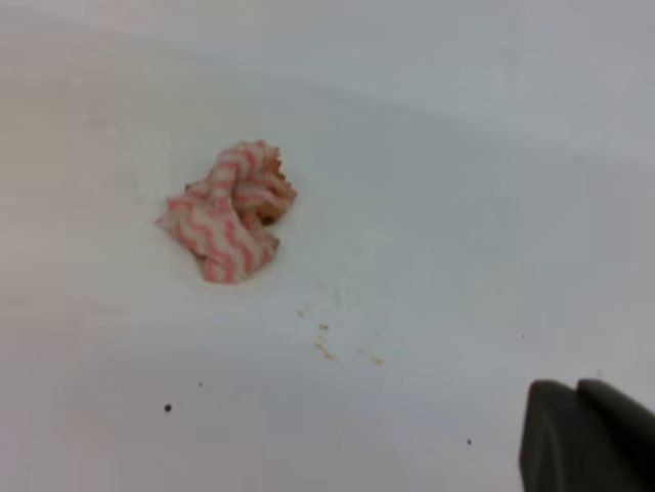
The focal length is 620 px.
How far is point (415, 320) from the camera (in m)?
0.396
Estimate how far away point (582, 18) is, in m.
0.598
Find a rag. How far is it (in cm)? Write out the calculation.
Position in the image: (227, 211)
Edges: (207, 175), (275, 253)
Size in pixels = sqrt((275 - 207)**2 + (253 - 175)**2) = 103 px
Physical size ~ 6.8 cm
Depth = focal length * physical size / size in pixels = 620 * 6.8 / 103 = 40.9 cm
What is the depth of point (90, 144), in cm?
45.8
